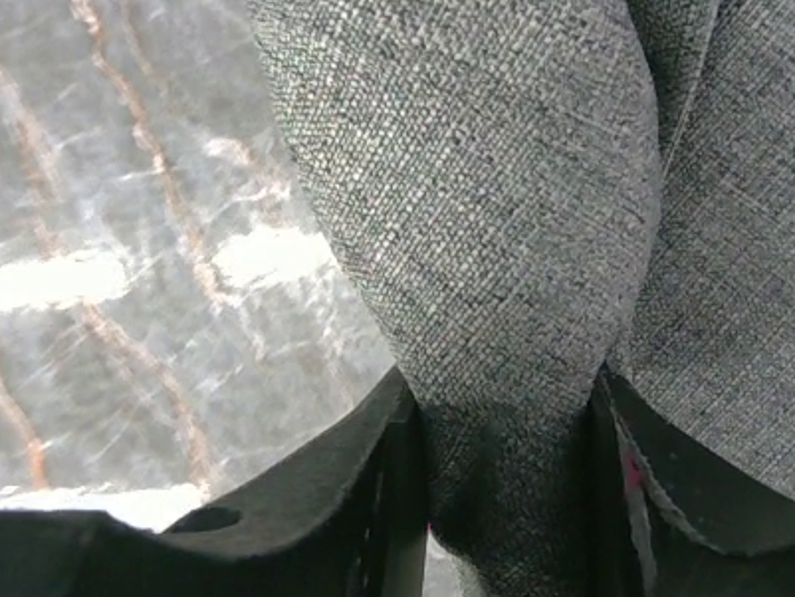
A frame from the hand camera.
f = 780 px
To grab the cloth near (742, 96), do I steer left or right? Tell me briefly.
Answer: right
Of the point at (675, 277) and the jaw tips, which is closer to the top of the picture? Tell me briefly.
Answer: The point at (675, 277) is closer to the top edge than the jaw tips.
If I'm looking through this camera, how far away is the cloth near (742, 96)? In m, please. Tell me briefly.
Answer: Roughly 0.132 meters.
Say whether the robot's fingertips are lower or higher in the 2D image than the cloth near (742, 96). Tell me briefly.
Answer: In the 2D image, the robot's fingertips appear lower than the cloth near (742, 96).
